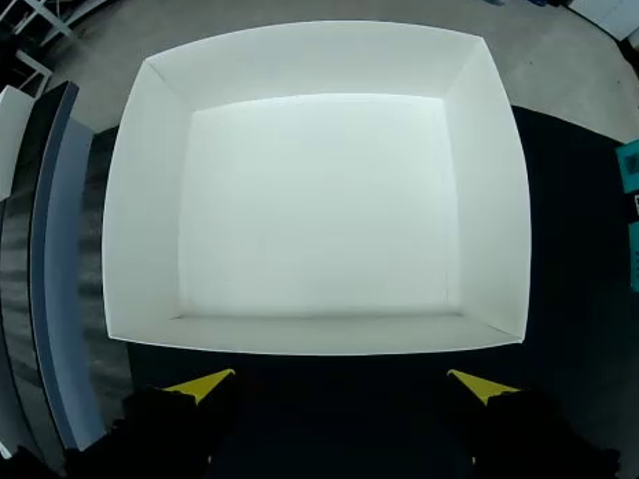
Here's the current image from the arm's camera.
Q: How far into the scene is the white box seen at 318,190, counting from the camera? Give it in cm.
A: 35.6
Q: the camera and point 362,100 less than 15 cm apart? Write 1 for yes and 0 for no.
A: 0
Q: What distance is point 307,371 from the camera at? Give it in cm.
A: 33.6
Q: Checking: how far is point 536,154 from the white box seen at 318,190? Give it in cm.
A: 34.0
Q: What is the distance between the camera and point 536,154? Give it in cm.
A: 34.2
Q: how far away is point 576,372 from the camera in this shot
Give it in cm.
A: 30.0
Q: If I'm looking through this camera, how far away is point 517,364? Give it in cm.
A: 31.4
